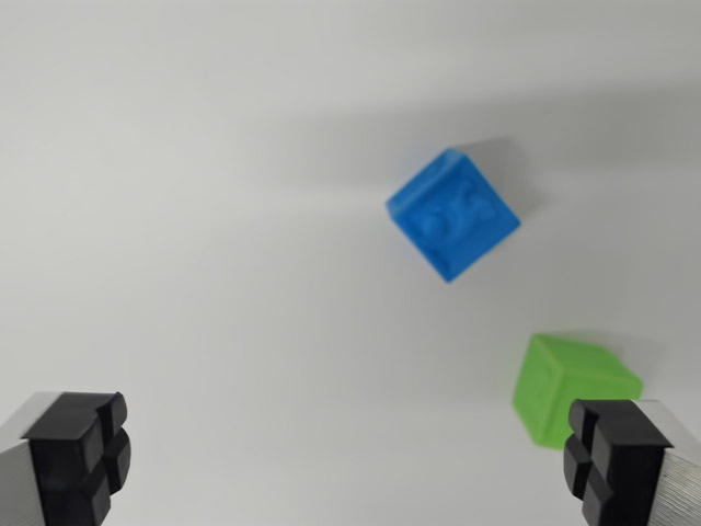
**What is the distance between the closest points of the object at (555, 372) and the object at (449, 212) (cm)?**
8.4 cm

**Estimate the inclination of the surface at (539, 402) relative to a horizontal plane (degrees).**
87°

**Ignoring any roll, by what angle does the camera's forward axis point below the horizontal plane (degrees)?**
76°

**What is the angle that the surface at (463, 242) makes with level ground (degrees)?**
4°

